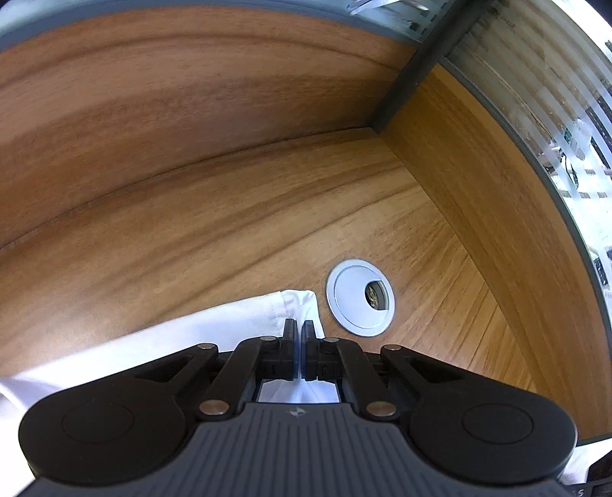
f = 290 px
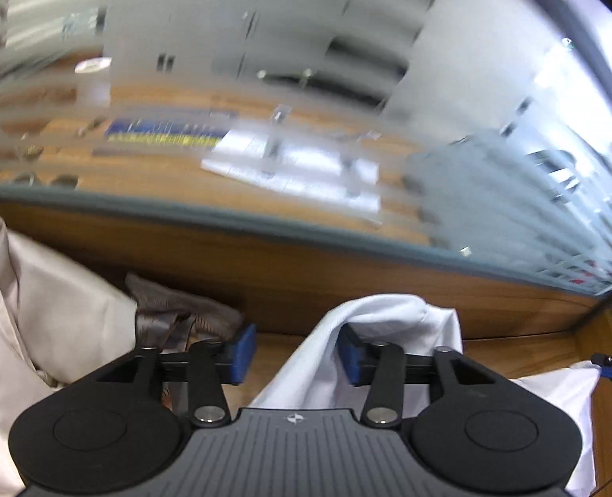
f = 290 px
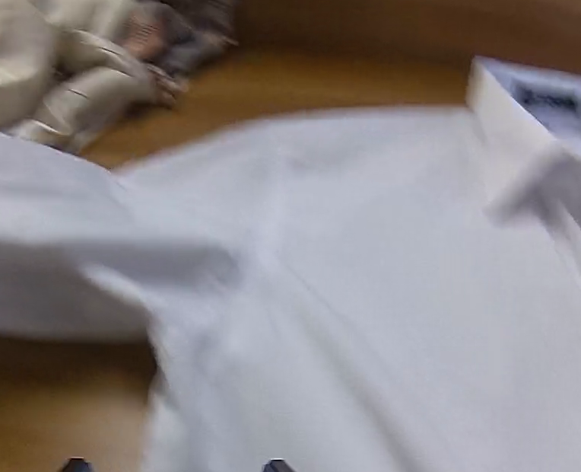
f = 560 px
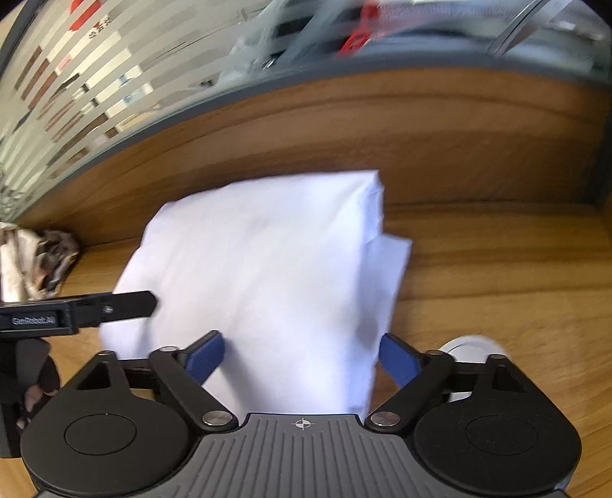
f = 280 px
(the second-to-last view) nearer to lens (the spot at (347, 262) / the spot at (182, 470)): spot at (182, 470)
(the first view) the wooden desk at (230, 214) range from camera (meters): 0.20
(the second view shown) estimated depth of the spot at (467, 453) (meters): 0.04
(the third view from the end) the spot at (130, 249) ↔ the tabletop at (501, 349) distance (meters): 0.47
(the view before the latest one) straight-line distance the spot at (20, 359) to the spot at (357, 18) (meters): 0.43
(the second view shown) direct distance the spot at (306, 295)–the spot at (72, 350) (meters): 0.19
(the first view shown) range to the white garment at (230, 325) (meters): 0.15
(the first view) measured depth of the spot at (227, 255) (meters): 0.19
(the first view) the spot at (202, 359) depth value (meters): 0.08
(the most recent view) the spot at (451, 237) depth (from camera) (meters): 0.21
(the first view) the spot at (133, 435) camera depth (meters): 0.05
